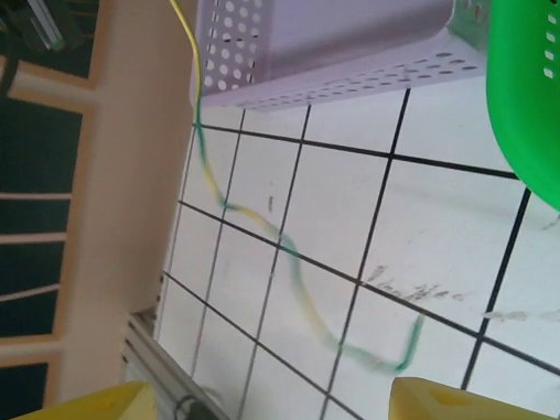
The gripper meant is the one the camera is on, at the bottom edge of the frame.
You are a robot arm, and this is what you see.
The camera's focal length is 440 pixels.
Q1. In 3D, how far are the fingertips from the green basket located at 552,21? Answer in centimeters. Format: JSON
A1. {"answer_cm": 19.1}

